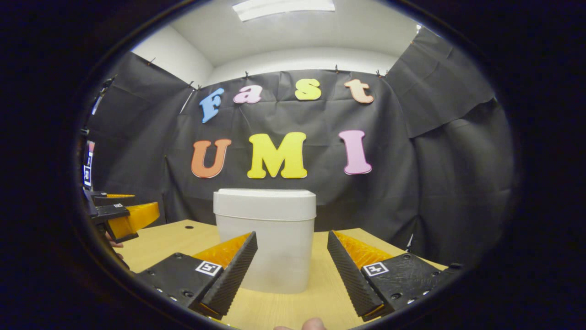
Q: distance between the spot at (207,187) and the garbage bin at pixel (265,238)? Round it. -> Around 79 centimetres, point to point.
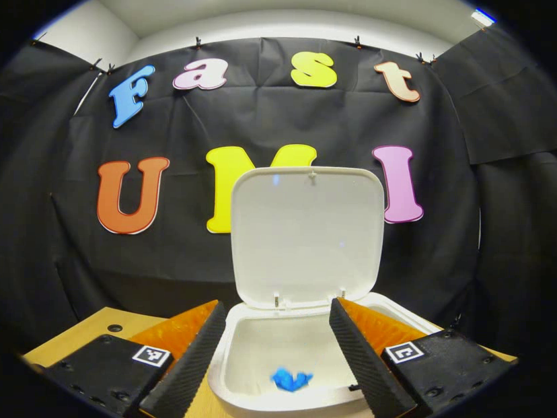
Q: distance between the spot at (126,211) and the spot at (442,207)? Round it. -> Around 107 centimetres, point to point.
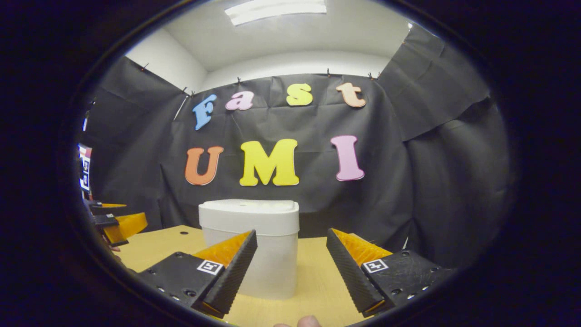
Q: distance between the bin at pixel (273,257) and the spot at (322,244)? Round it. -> Around 53 centimetres, point to point.
